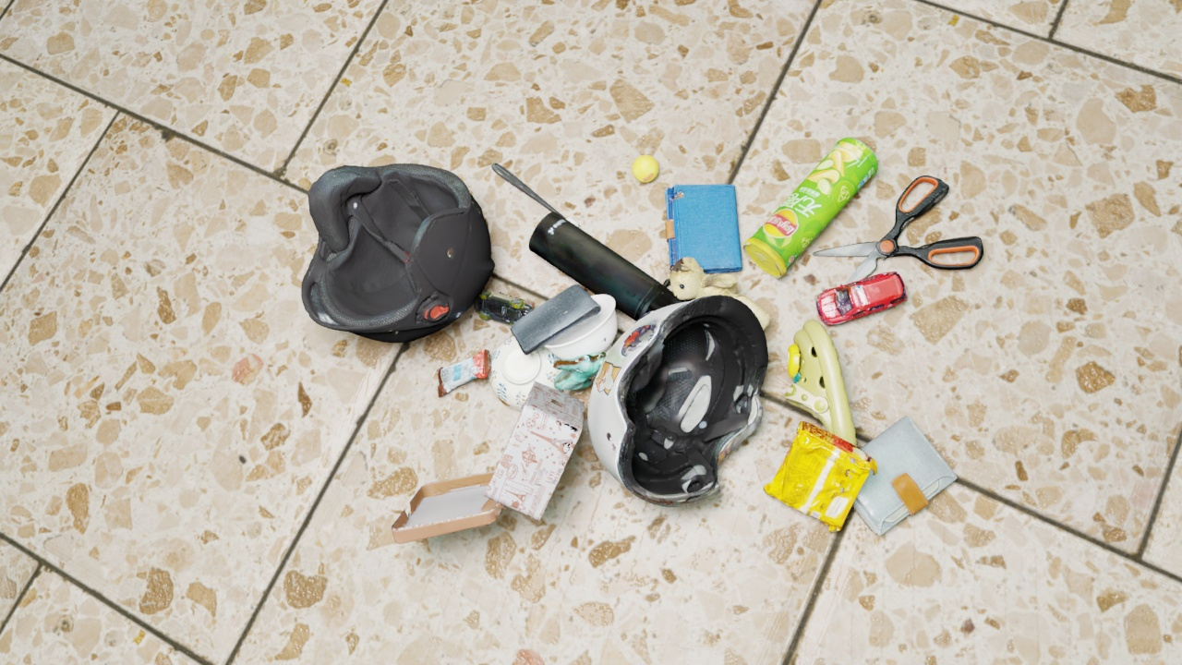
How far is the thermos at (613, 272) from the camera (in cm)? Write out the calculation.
Edges: (537, 224), (660, 308)
True size across the line of sight ≈ 21.4 cm
Apparent size = √((660 − 537)² + (308 − 224)²) = 149 px
Focal length ≈ 850 px
Depth = focal length × true size / apparent size = 850 × 21.4 / 149 = 122.1 cm
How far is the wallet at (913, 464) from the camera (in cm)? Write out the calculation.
Edges: (854, 508), (933, 446)
True size across the line of sight ≈ 13.0 cm
Apparent size = √((933 − 854)² + (508 − 446)²) = 100 px
Depth = focal length × true size / apparent size = 850 × 13.0 / 100 = 110.5 cm
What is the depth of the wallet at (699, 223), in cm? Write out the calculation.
Edges: (708, 184), (709, 273)
True size across the line of sight ≈ 12.8 cm
Apparent size = √((709 − 708)² + (273 − 184)²) = 89 px
Depth = focal length × true size / apparent size = 850 × 12.8 / 89 = 122.2 cm
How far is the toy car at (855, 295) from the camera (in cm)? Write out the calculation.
Edges: (817, 312), (904, 284)
True size across the line of sight ≈ 12.5 cm
Apparent size = √((904 − 817)² + (312 − 284)²) = 91 px
Depth = focal length × true size / apparent size = 850 × 12.5 / 91 = 116.8 cm
